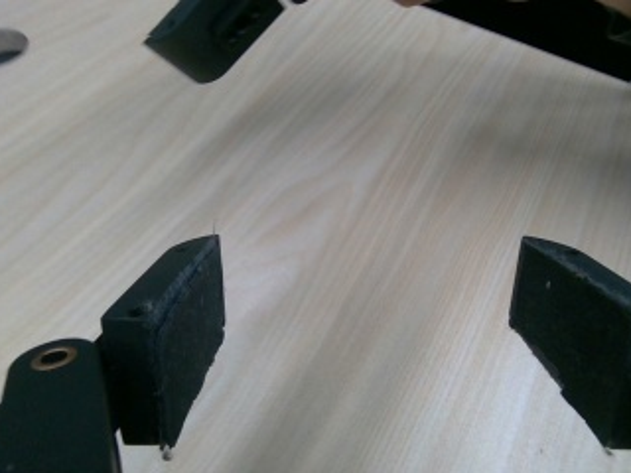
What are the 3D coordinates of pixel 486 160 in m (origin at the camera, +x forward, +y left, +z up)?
(0.271, -0.110, 0.049)

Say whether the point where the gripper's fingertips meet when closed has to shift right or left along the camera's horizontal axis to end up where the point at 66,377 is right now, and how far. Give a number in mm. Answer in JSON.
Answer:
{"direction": "left", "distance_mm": 49}

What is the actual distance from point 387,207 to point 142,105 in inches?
6.97

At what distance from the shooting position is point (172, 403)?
0.240 ft

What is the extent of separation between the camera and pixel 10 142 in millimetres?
266

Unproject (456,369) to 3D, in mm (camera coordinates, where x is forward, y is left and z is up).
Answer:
(196, -66, -62)

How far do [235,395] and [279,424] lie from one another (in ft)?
0.07

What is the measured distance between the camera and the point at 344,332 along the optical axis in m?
0.20

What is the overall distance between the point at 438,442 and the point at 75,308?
6.97 inches

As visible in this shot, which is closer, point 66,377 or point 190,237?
point 66,377

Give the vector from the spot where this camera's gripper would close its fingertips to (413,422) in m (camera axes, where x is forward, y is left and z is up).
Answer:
(0.070, -0.028, -0.073)

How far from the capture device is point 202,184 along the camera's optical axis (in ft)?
0.83

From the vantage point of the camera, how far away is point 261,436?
7.05 inches

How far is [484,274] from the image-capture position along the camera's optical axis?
0.22 m

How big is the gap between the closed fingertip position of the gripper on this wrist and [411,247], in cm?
12.6

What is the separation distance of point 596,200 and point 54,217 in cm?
31.5

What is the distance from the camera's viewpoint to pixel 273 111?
11.43 inches

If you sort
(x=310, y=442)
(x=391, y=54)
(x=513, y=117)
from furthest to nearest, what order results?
(x=391, y=54), (x=513, y=117), (x=310, y=442)

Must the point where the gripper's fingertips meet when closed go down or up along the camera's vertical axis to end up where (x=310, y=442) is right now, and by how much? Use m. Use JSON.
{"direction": "down", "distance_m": 0.078}

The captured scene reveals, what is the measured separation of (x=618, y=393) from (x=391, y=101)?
0.856 ft

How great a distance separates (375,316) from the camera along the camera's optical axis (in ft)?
0.69

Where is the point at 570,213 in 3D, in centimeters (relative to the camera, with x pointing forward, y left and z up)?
(24.9, -15.3, 1.4)

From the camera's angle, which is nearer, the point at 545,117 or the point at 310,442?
the point at 310,442

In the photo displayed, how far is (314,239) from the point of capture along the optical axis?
234mm

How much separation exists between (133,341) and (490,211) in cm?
22.5

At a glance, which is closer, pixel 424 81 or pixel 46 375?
pixel 46 375

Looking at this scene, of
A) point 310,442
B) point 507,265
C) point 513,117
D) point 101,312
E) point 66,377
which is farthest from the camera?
point 513,117
